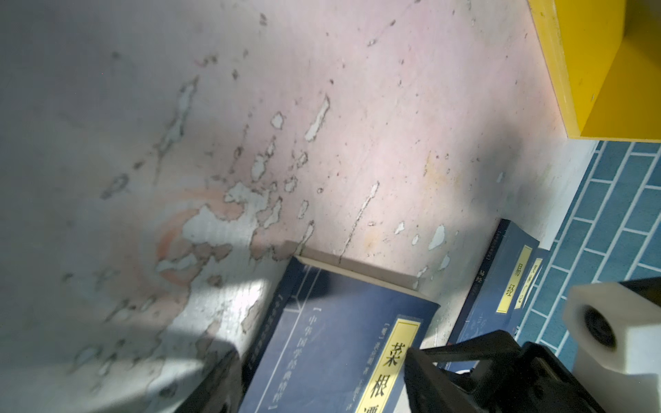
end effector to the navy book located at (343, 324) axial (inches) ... 0.7
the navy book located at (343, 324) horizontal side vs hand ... right
